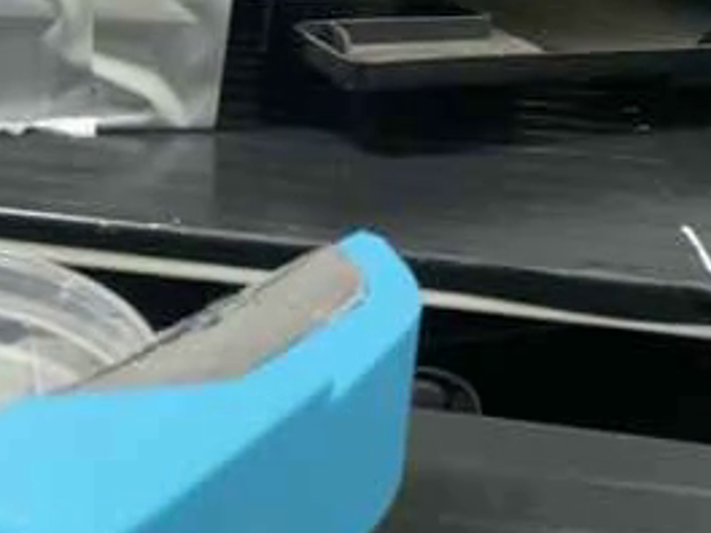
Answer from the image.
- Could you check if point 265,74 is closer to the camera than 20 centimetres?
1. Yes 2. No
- 2
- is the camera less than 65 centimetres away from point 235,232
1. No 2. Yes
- 2
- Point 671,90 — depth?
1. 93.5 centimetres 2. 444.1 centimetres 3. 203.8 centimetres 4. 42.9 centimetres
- 4
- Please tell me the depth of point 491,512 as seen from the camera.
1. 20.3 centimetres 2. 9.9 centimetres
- 1
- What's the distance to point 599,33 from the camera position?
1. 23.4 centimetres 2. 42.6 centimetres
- 2
